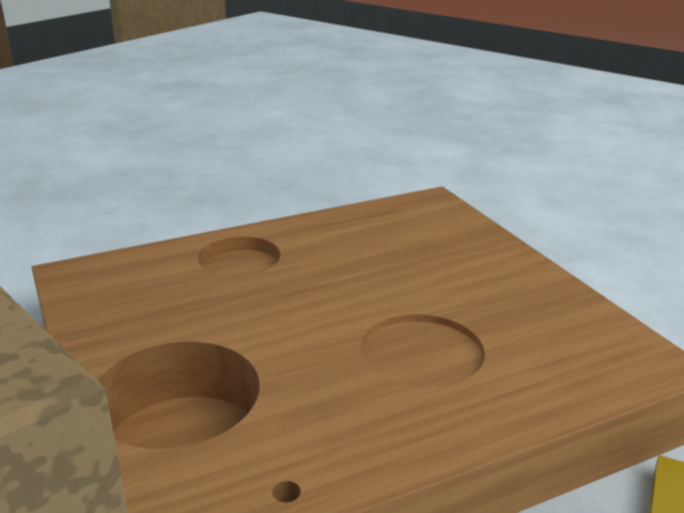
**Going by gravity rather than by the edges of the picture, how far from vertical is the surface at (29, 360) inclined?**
90 deg

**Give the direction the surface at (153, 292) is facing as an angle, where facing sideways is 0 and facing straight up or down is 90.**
90 deg

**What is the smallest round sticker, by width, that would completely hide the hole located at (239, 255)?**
3.6 centimetres

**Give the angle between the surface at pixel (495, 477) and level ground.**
90 deg

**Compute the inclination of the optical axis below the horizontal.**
29 deg

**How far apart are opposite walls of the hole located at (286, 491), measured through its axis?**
0.8 centimetres

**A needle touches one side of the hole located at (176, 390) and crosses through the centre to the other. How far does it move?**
5.5 centimetres

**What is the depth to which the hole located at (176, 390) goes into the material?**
2.5 centimetres

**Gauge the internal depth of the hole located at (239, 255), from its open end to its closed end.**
0.7 centimetres

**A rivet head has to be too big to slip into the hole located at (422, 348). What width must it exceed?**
4.4 centimetres

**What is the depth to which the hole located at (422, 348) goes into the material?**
0.3 centimetres

